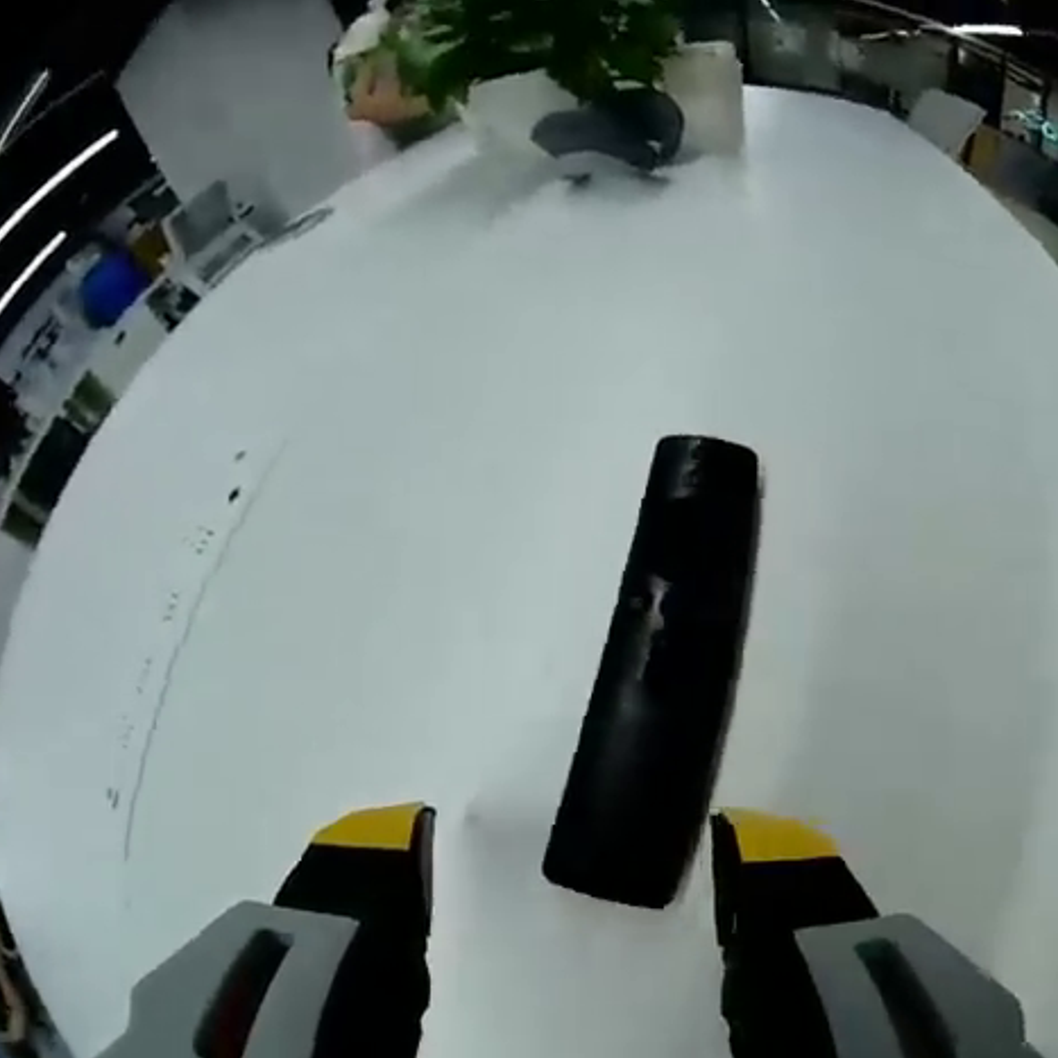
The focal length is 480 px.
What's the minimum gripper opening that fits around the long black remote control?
41 mm
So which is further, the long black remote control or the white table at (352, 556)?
the white table
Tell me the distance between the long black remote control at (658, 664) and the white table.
136 mm
